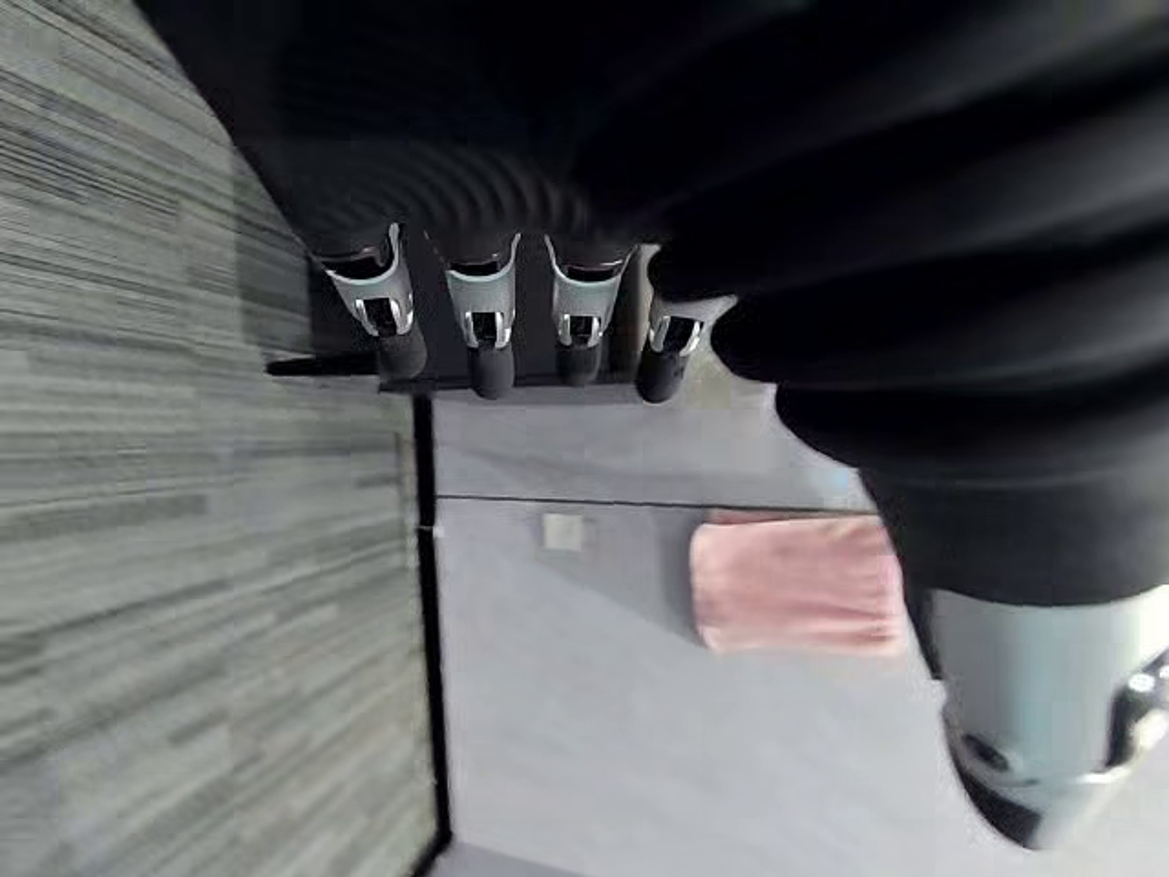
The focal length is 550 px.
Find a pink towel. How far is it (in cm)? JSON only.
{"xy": [806, 583], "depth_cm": 102.9}
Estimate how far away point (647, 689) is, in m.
1.172
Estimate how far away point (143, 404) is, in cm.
73.0
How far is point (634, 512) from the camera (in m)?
1.138
